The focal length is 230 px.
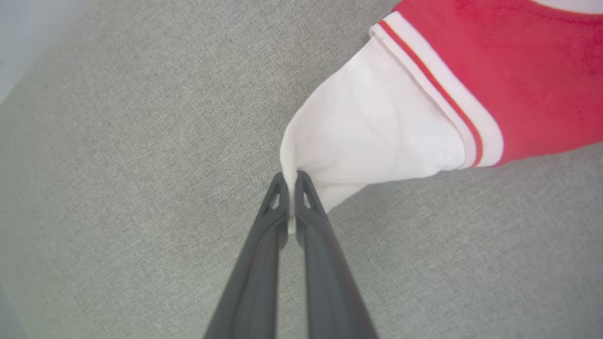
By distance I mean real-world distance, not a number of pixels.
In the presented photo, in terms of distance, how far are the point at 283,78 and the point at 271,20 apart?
0.04 m

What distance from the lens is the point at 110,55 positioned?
7.40 inches

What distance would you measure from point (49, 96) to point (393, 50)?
0.30 metres

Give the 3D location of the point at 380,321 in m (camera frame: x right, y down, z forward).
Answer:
(0.057, 0.112, 0.158)

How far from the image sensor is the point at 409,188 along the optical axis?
0.15m

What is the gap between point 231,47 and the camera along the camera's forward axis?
0.551ft

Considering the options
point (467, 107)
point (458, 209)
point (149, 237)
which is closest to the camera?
point (467, 107)

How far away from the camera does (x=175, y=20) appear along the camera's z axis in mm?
177

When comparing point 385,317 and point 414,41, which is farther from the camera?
point 385,317

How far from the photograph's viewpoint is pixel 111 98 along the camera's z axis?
0.608 ft

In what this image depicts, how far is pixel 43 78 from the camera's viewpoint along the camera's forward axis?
0.671ft

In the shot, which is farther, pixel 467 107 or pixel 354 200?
pixel 354 200

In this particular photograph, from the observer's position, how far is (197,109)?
172mm

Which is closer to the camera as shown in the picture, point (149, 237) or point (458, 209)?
point (458, 209)

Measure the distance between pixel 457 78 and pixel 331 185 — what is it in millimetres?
96

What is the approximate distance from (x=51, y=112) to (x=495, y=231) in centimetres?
37.2

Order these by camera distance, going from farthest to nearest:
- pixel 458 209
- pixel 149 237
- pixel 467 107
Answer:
pixel 149 237 → pixel 458 209 → pixel 467 107

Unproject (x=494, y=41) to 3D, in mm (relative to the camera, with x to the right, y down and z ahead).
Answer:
(117, -72, 131)

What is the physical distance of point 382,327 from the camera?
0.16m

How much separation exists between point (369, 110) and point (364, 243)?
0.09 m

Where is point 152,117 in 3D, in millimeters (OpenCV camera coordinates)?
(-114, -35, 178)

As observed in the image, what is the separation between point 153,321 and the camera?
0.593ft

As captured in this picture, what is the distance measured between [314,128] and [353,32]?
0.253 feet
